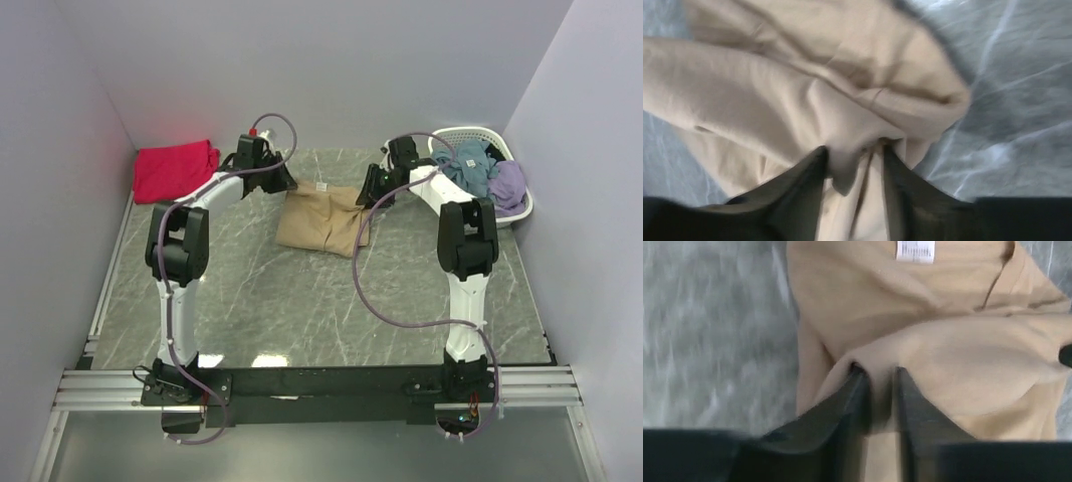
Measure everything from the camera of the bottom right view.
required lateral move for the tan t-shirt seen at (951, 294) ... right
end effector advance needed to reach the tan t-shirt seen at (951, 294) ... 11 cm
